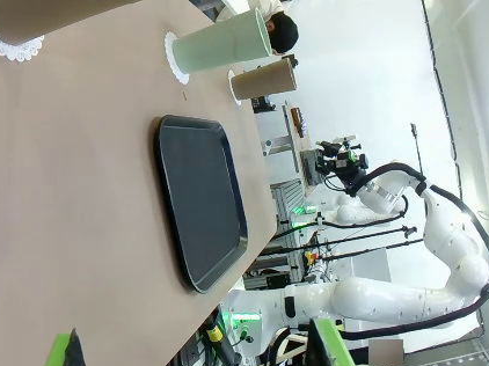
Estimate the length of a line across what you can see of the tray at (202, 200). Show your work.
Real span ≈ 26.9 cm
Edge pixels: (183, 117), (219, 278)
Span in the image = √((219 - 183)² + (278 - 117)²) = 165 px
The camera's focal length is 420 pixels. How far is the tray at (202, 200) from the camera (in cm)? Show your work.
Depth = focal length × real span / span in the image = 420 × 26.9 / 165 = 68.5 cm
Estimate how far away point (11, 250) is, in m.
0.29
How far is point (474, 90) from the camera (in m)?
3.29
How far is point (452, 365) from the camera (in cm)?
272.7
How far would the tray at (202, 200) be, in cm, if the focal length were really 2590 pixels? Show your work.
Depth = focal length × real span / span in the image = 2590 × 26.9 / 165 = 422.2 cm
